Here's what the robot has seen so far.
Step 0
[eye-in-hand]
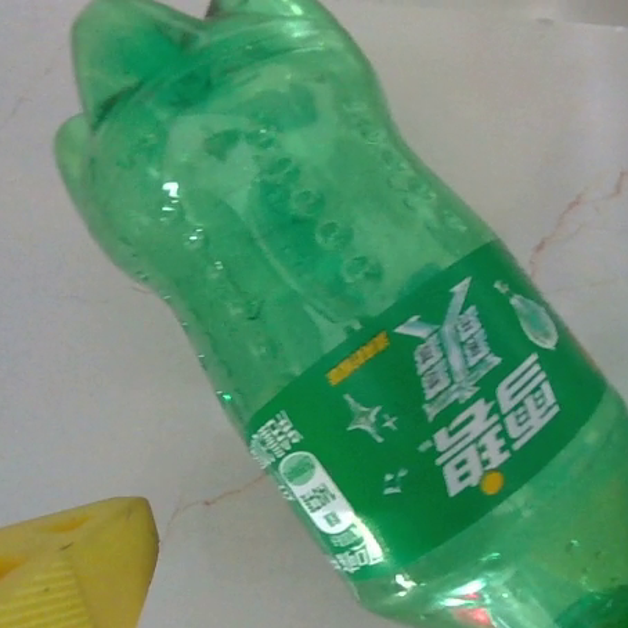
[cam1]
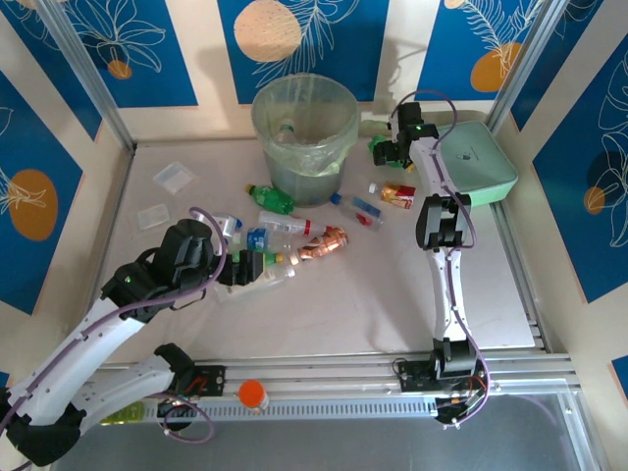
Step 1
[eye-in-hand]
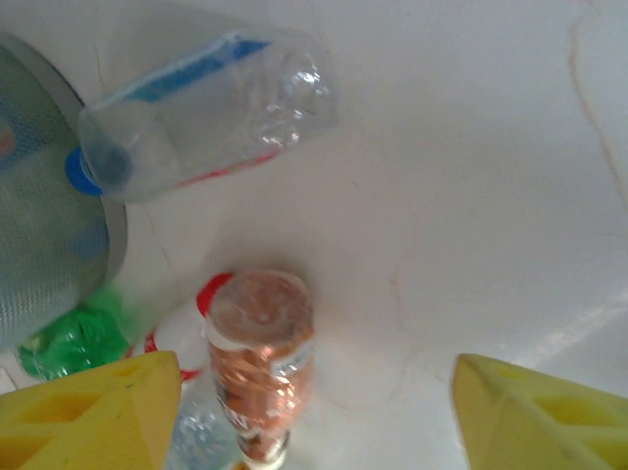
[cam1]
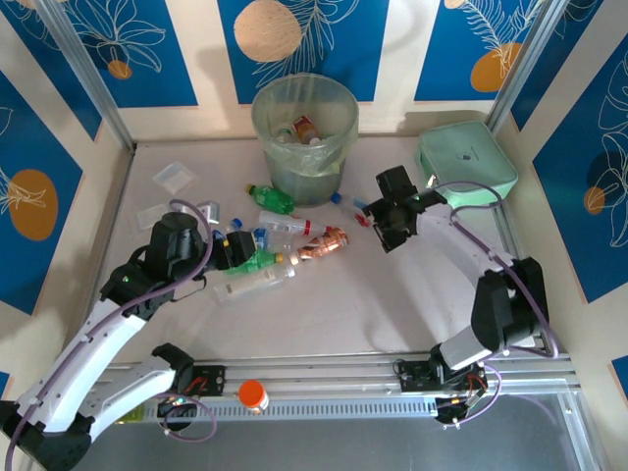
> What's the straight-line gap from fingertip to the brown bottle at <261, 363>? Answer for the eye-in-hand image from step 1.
91mm in a straight line.
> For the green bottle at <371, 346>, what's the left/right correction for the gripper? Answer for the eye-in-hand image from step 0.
Something like 5mm to the left.
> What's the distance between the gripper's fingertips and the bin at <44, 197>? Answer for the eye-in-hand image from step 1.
Looks like 207mm.
